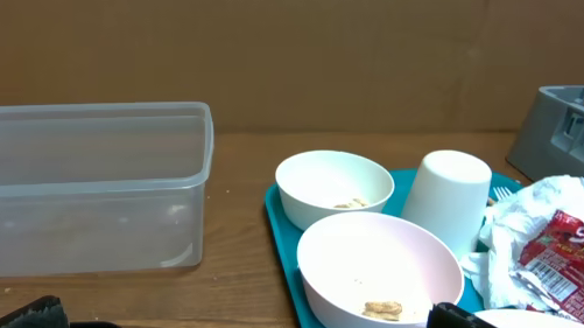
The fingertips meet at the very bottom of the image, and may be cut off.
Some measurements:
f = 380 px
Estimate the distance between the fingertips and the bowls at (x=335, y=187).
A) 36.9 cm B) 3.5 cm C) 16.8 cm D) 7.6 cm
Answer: A)
